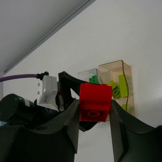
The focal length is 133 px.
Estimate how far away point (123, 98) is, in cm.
40.4
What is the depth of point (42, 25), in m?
0.679
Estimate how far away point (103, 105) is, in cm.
13.4
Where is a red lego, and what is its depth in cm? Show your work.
Pixel: (95, 99)
Edge pixels: (79, 101), (111, 103)
Size in the image = sqrt((111 - 79)^2 + (103 - 101)^2) = 32 px
True size: about 3.2 cm
Depth = focal length * true size / size in the image = 133 * 3.2 / 32 = 13.3 cm
